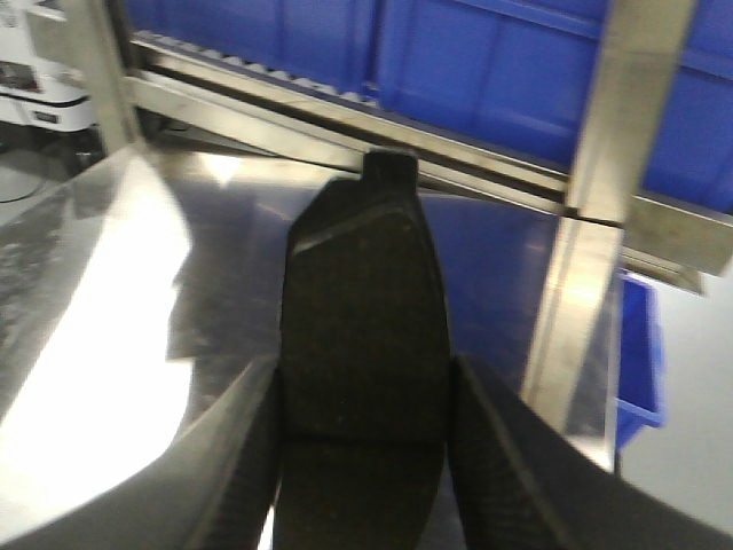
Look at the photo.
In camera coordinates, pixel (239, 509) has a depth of 8.0 cm.
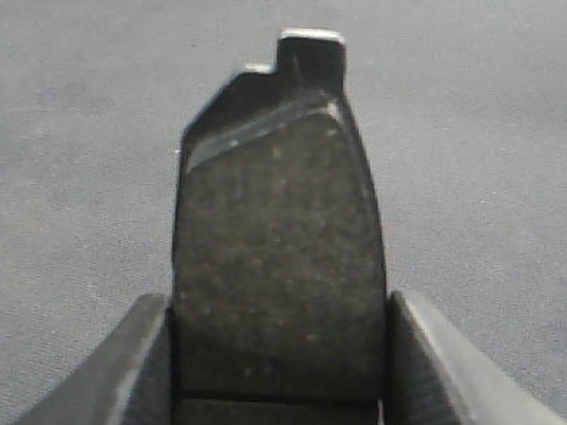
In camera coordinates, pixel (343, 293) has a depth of 11.8 cm.
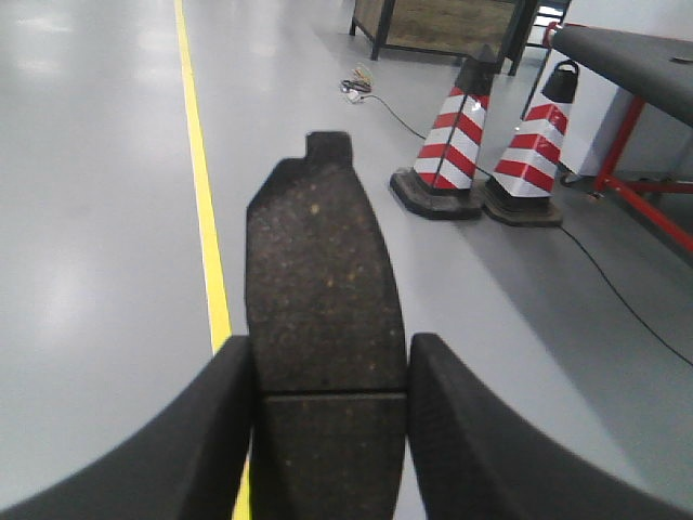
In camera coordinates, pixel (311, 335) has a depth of 12.9 cm.
